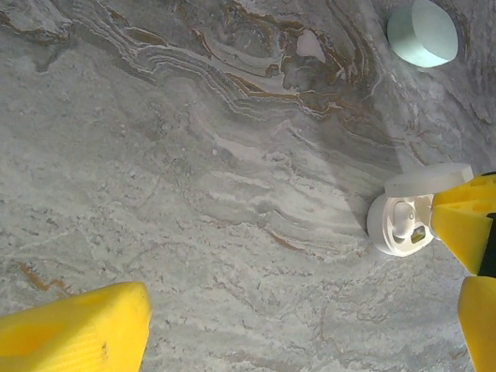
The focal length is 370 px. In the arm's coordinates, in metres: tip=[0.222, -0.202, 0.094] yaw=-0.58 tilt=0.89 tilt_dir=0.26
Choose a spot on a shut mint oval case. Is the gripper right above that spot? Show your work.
Shut mint oval case: pixel (421, 33)
Going straight down, the gripper lands at: (179, 269)
Gap right in the image ≈ 0.145 m
Gap up in the image ≈ 0.145 m
Image right, in the arm's axes = (cos(yaw), sin(yaw)) = (cos(-0.58), sin(-0.58)) = (0.836, -0.548)
Image up, in the arm's axes = (-sin(yaw), cos(yaw)) = (0.548, 0.836)
Move = gap right * image right + gap up * image up = 0.145 * (0.836, -0.548) + 0.145 * (0.548, 0.836) = (0.201, 0.042) m
Target = tip + move = (0.222, -0.202) + (0.201, 0.042) = (0.423, -0.160) m
Length of the move = sqrt(0.201^2 + 0.042^2) = 0.205 m
Lined up (within 0.02 m)? 0.205 >= 0.02, so no
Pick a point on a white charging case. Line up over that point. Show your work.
White charging case: pixel (394, 227)
Going straight down, the gripper lands at: (179, 269)
Gap right in the image ≈ 0.121 m
Gap up in the image ≈ 0.017 m
Image right, in the arm's axes = (cos(yaw), sin(yaw)) = (cos(-0.58), sin(-0.58)) = (0.836, -0.548)
Image up, in the arm's axes = (-sin(yaw), cos(yaw)) = (0.548, 0.836)
Move = gap right * image right + gap up * image up = 0.121 * (0.836, -0.548) + 0.017 * (0.548, 0.836) = (0.110, -0.052) m
Target = tip + move = (0.222, -0.202) + (0.110, -0.052) = (0.332, -0.254) m
Length of the move = sqrt(0.110^2 + (-0.052)^2) = 0.122 m
Lined up before the move (within 0.02 m)? 0.122 >= 0.02, so no
